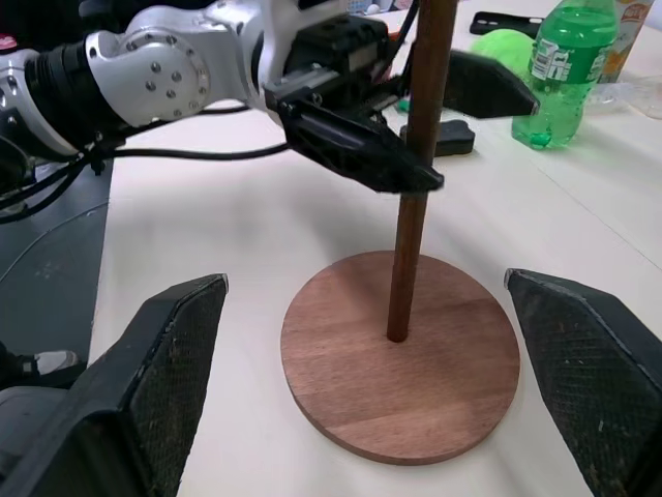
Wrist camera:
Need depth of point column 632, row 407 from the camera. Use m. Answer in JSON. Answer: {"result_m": 0.061}
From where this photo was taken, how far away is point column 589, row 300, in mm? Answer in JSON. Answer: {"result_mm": 74}
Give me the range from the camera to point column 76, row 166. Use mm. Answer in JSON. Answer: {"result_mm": 270}
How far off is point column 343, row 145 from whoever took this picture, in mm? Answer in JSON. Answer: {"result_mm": 155}
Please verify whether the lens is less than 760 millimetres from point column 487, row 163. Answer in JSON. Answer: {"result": true}
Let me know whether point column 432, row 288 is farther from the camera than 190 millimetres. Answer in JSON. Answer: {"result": true}
